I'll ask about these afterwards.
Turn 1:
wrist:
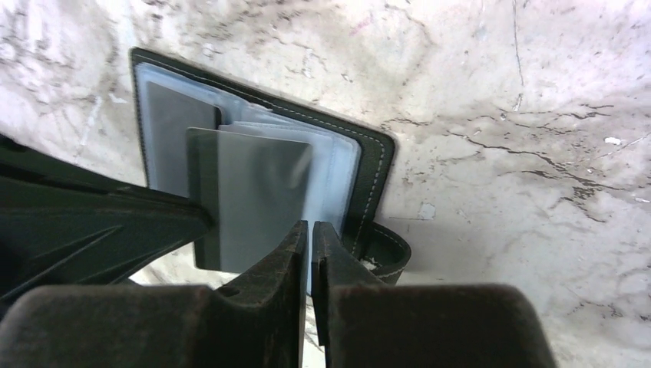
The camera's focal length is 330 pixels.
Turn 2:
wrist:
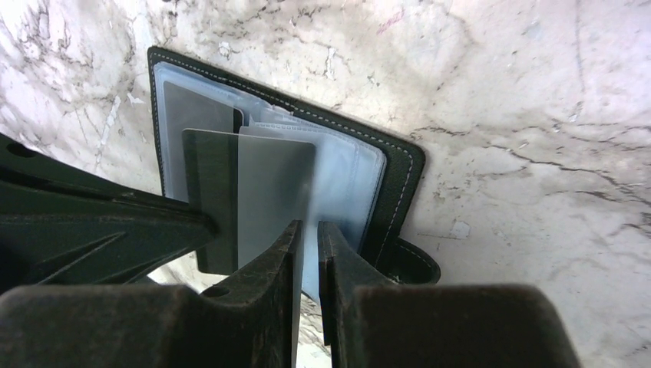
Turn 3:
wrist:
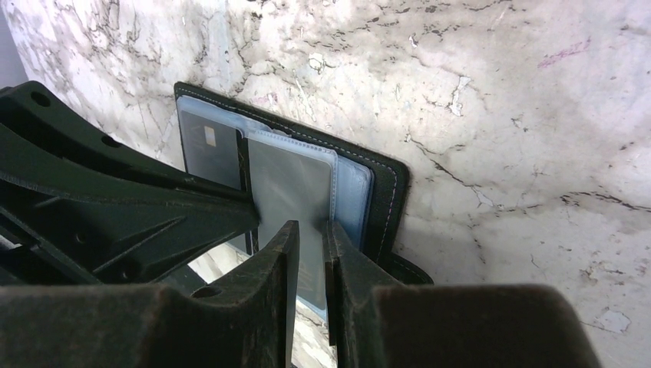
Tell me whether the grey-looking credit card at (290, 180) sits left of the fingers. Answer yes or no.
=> Yes.
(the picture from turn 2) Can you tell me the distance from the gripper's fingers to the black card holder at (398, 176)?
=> Estimated at 4.6 centimeters.
